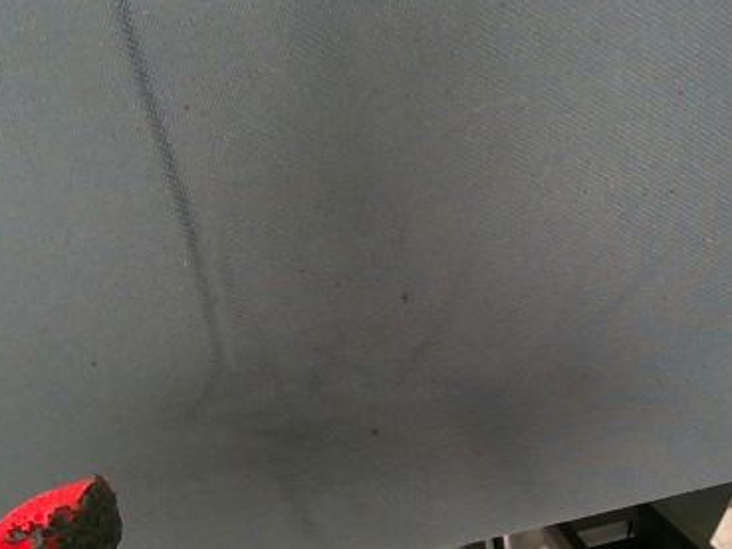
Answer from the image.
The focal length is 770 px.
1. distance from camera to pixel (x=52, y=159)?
Around 16.9 cm.
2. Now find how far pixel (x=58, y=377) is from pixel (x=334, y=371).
Somewhere around 6.4 cm.
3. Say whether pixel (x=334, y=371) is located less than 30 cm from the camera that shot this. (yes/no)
Yes.
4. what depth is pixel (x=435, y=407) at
The camera is 19.6 cm from pixel (x=435, y=407).
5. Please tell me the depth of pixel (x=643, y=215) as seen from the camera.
The camera is 18.4 cm from pixel (x=643, y=215).
